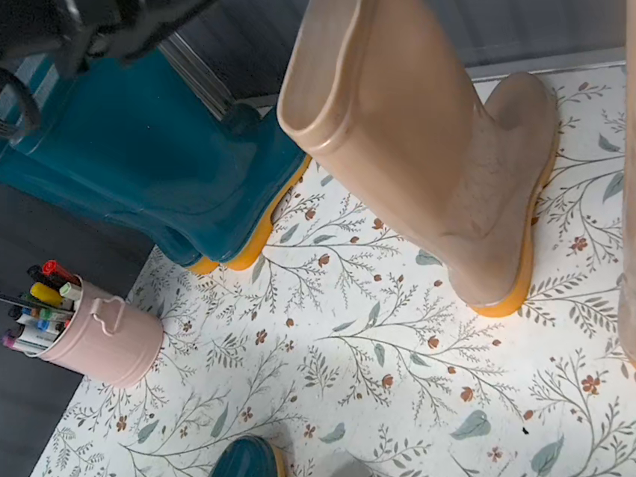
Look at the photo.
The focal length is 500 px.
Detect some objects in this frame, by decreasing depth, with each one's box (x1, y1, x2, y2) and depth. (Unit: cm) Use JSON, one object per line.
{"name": "pink pen cup", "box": [39, 281, 164, 388], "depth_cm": 57.4}
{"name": "blue rubber boot", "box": [12, 53, 308, 270], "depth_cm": 49.6}

